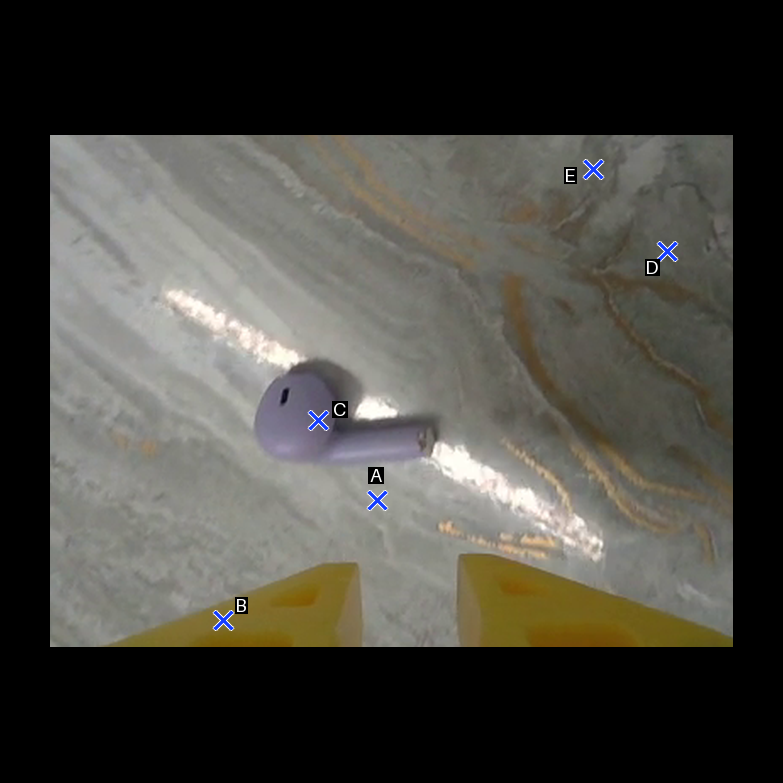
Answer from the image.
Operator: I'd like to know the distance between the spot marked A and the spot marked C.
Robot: 23 millimeters.
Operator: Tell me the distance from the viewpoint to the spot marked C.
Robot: 121 millimeters.
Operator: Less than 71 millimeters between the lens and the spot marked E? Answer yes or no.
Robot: No.
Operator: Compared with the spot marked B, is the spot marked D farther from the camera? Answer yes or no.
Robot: Yes.
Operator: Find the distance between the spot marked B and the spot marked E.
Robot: 82 millimeters.
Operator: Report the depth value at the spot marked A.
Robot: 132 millimeters.
